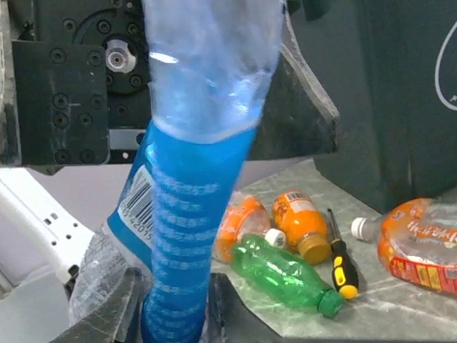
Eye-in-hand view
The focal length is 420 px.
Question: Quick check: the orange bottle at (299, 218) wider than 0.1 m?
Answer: nope

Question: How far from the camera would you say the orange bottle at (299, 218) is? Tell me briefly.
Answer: Maybe 0.593 m.

